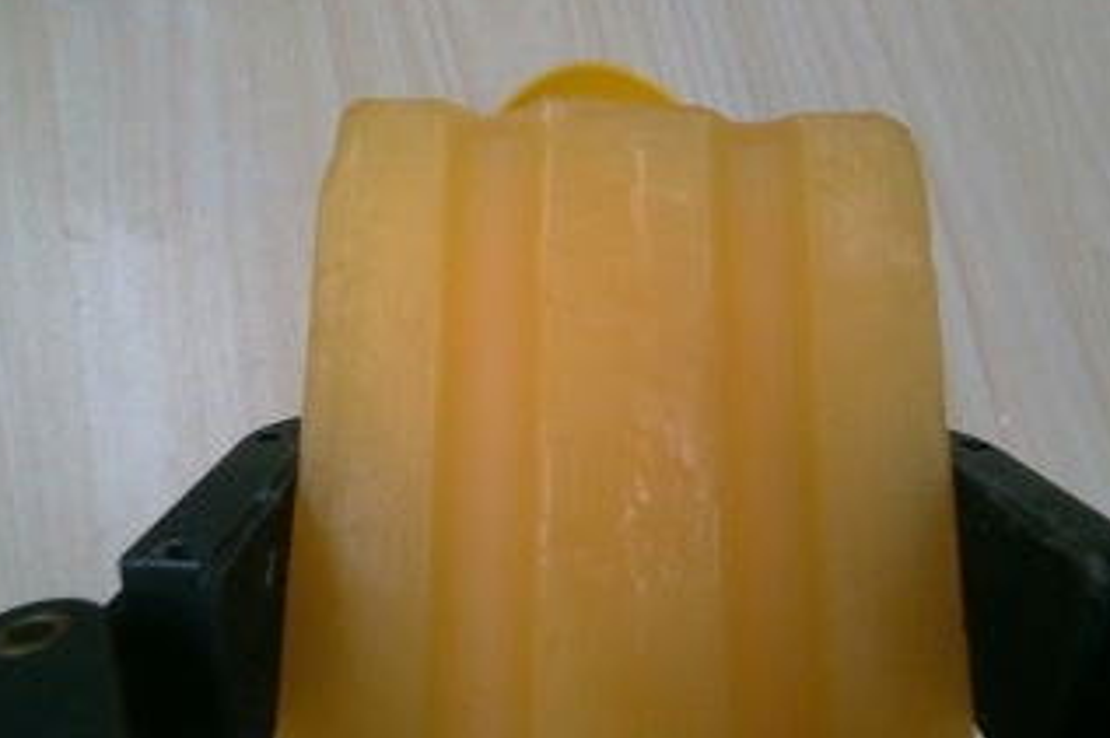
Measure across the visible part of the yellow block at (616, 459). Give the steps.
Real size ≈ 6.8 cm
Edges: (302, 459), (947, 459)
Size in pixels = 947 - 302 = 645 px
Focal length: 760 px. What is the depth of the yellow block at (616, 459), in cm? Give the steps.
Distance from the camera = focal length · real size / size in pixels = 760 · 6.8 / 645 = 8.0 cm
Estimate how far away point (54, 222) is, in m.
0.22
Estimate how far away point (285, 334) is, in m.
0.22
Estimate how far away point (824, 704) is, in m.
0.07
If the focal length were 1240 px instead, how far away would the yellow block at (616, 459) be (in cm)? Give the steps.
Distance from the camera = focal length · real size / size in pixels = 1240 · 6.8 / 645 = 13.1 cm
